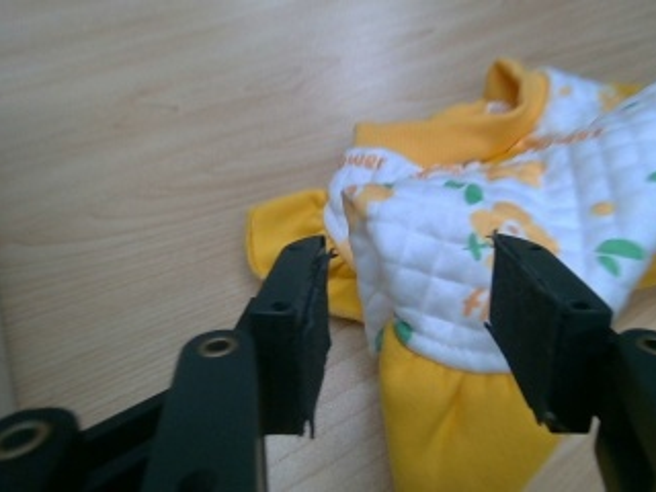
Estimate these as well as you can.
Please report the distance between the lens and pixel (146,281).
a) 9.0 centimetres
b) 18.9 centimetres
b
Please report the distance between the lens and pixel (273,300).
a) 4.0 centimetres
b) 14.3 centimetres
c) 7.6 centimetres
c
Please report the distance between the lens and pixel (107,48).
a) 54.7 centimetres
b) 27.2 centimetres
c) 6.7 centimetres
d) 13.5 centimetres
b
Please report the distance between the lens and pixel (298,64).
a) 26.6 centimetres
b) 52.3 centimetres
a
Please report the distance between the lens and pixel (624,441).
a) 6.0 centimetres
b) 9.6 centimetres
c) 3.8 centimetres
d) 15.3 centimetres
a
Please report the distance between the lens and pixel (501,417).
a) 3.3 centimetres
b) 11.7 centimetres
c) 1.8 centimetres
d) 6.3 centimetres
b
